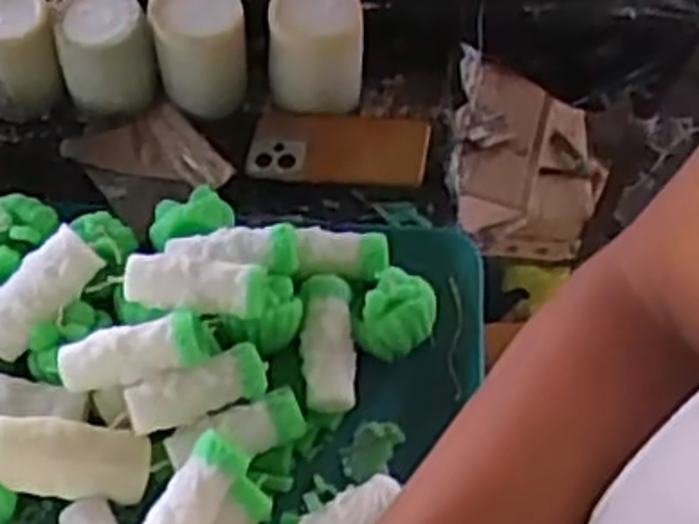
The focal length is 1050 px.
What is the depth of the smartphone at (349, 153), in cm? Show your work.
Opposite edges: (250, 144), (427, 155)
Physical size across the line of sight ≈ 16.0 cm
Size in pixels = sqrt((427 - 250)^2 + (155 - 144)^2) = 177 px
Depth = focal length * physical size / size in pixels = 1050 * 16.0 / 177 = 94.9 cm
